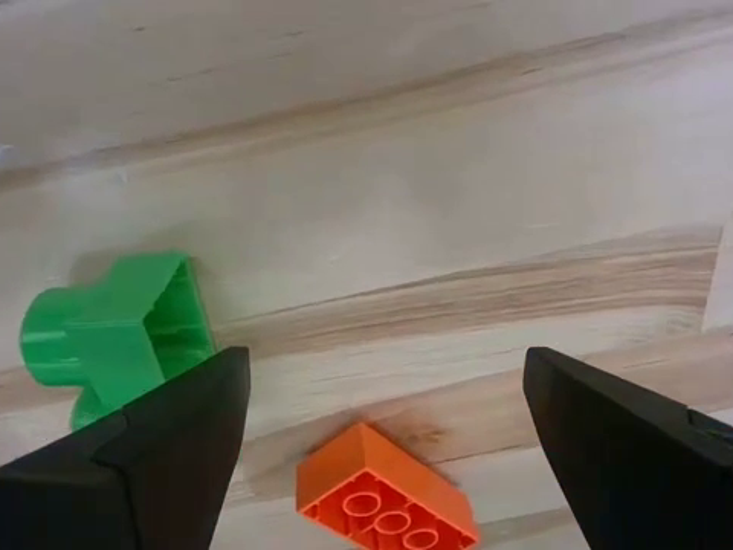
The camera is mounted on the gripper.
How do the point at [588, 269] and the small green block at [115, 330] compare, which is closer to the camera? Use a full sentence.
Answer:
Looking at the point at [588, 269] and the small green block at [115, 330], the camera sits closer to the small green block at [115, 330].
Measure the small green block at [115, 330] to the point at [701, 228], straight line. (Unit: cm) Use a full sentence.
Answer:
Measured in 3D, the distance from the small green block at [115, 330] to the point at [701, 228] is 16.1 centimetres.
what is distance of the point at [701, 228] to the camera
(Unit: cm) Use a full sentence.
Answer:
Measured from the camera, the point at [701, 228] is 14.8 centimetres away.
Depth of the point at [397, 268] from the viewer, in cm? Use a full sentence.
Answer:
The depth of the point at [397, 268] is 14.4 centimetres.
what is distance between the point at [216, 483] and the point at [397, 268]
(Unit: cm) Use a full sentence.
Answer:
The straight-line distance between the point at [216, 483] and the point at [397, 268] is 7.8 centimetres.
